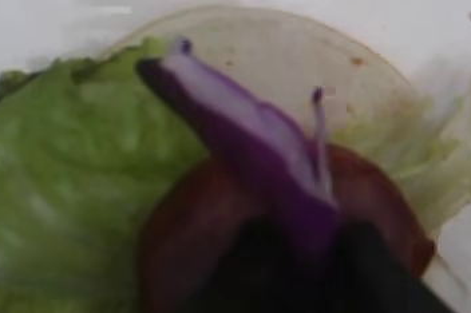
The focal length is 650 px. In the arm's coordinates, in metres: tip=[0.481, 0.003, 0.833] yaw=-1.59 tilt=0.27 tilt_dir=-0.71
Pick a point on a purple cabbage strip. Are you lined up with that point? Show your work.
Purple cabbage strip: at (257, 137)
Spot straight below the gripper: (310, 270)
Offset right in the image ≈ -0.010 m
Offset up in the image ≈ 0.026 m
Image right, in the arm's axes = (cos(yaw), sin(yaw)) = (cos(-1.59), sin(-1.59)) = (-0.019, -1.000)
Image up, in the arm's axes = (-sin(yaw), cos(yaw)) = (1.000, -0.019)
Move = offset right · image right + offset up · image up = -0.010 · (-0.019, -1.000) + 0.026 · (1.000, -0.019) = (0.026, 0.010) m
Target = tip + move = (0.481, 0.003) + (0.026, 0.010) = (0.507, 0.013) m
Length of the move = √(0.026² + 0.010²) = 0.028 m
Lined up (within 0.02 m)? 0.028 ≥ 0.02, so no
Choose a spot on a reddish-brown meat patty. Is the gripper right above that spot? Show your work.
Reddish-brown meat patty: at (189, 230)
Spot straight below the gripper: (310, 270)
Offset right in the image ≈ -0.022 m
Offset up in the image ≈ 0.008 m
Image right, in the arm's axes = (cos(yaw), sin(yaw)) = (cos(-1.59), sin(-1.59)) = (-0.019, -1.000)
Image up, in the arm's axes = (-sin(yaw), cos(yaw)) = (1.000, -0.019)
Move = offset right · image right + offset up · image up = -0.022 · (-0.019, -1.000) + 0.008 · (1.000, -0.019) = (0.008, 0.022) m
Target = tip + move = (0.481, 0.003) + (0.008, 0.022) = (0.489, 0.025) m
Length of the move = √(0.008² + 0.022²) = 0.023 m
Lined up (within 0.02 m)? 0.023 ≥ 0.02, so no
